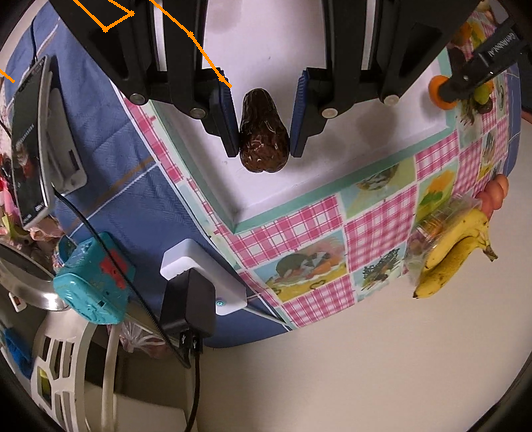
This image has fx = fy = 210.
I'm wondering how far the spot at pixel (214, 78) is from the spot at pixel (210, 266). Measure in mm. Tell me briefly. About 196 millimetres, straight-line.
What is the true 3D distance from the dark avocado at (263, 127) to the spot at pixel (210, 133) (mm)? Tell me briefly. That's roughly 32 millimetres.
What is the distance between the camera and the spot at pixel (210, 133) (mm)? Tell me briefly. It's about 91 millimetres away.
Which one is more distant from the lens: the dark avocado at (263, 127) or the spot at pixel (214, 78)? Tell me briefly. The more distant is the dark avocado at (263, 127).
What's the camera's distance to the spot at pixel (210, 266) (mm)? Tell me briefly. That's 214 millimetres.
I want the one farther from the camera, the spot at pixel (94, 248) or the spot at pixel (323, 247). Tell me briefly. Looks like the spot at pixel (323, 247).
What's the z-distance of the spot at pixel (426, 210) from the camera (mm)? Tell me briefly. I'd estimate 264 millimetres.
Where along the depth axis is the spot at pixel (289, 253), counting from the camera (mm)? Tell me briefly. Maybe 230 millimetres.
